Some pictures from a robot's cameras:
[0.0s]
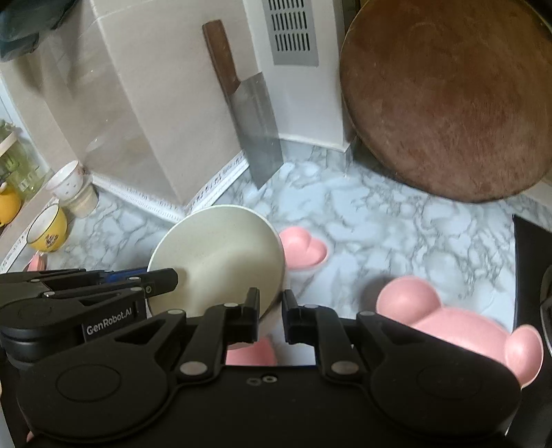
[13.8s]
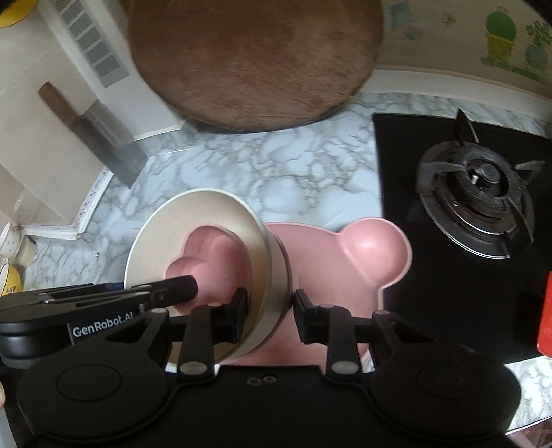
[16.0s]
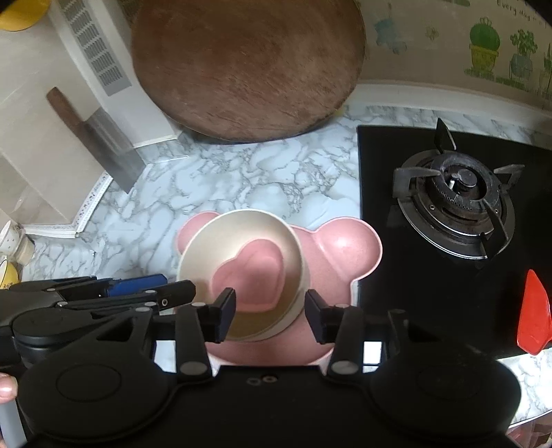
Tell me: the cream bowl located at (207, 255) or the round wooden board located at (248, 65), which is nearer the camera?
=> The cream bowl, I think.
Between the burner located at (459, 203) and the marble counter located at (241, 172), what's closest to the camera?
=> It looks like the burner is nearer.
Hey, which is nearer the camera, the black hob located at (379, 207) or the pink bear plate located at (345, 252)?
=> the pink bear plate
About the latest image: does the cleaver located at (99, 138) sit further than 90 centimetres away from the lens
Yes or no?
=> no
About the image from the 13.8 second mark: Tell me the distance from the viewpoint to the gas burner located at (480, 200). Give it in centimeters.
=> Looks like 22.9 centimetres.
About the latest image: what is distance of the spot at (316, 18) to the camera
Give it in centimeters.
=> 26.0 centimetres from the camera.
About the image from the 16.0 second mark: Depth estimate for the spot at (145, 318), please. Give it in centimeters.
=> Roughly 8.0 centimetres.
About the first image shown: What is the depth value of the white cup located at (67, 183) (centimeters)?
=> Close to 45.1 centimetres.
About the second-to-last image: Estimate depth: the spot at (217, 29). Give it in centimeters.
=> I'd say 26.9 centimetres.
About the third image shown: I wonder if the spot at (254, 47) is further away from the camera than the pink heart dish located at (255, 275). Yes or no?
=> yes
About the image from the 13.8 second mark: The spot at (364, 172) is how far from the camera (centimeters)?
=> The depth is 35.1 centimetres.
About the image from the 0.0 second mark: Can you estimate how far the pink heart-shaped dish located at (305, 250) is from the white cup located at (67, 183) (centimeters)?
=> 55.1 centimetres
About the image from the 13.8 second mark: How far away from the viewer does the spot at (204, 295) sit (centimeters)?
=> It's 16.7 centimetres away.
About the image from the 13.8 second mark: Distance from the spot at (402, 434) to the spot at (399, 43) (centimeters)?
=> That's roughly 54.1 centimetres.
